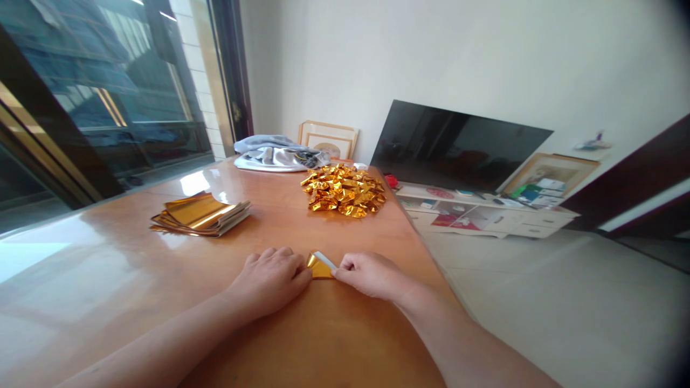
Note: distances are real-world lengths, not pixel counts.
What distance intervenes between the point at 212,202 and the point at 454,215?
2.131 metres

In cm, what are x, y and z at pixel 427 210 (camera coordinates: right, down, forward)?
(73.1, 13.7, 156.0)

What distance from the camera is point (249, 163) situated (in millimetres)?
797

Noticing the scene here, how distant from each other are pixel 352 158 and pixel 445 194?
952 mm

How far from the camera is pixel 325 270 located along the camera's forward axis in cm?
32.4

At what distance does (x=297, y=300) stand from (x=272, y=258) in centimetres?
9.4

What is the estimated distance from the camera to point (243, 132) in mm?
1236

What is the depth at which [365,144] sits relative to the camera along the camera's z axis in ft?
4.681

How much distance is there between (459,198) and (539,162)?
3.368ft

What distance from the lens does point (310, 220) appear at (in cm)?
49.8

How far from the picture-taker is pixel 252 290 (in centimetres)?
21.4

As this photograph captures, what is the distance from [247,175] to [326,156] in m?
0.853

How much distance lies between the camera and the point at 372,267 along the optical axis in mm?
259

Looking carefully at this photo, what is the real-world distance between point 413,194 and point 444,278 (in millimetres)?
1182

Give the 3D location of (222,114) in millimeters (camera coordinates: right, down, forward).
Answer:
(-781, -702, 1083)

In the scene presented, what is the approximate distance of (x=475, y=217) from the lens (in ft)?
5.789

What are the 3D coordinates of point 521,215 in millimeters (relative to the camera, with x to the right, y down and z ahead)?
(1696, 206, 1671)

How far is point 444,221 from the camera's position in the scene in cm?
176.3
